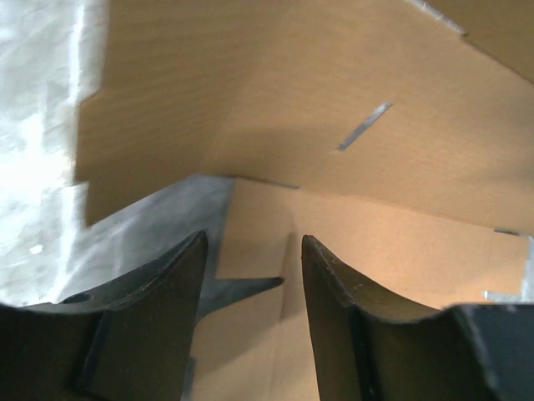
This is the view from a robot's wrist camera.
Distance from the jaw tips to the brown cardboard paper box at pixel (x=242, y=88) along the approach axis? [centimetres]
1.6 centimetres
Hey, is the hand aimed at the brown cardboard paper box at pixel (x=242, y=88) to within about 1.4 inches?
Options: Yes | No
No
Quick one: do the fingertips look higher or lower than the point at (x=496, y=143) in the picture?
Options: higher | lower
lower
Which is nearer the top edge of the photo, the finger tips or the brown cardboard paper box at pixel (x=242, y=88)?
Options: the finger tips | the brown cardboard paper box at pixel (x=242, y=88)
the brown cardboard paper box at pixel (x=242, y=88)
